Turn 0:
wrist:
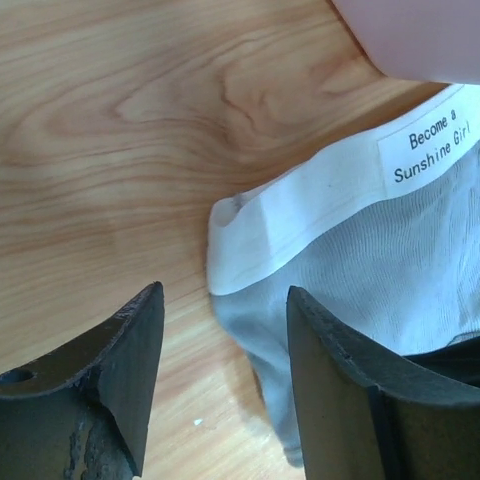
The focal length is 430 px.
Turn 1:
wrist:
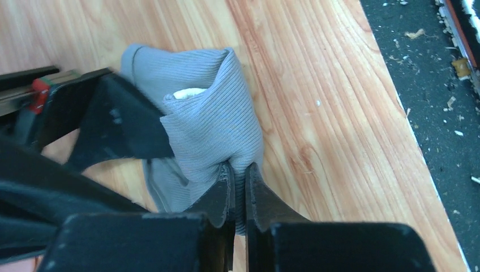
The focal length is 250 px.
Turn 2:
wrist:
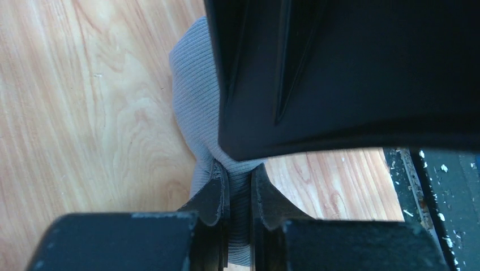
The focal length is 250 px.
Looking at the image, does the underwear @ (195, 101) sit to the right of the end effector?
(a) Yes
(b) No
(b)
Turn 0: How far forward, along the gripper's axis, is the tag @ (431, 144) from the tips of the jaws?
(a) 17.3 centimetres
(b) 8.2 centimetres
(b)
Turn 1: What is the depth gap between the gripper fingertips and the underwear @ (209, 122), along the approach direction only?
0.6 centimetres.
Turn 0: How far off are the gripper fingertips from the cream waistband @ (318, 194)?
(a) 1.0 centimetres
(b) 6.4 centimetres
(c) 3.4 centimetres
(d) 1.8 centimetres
(b)
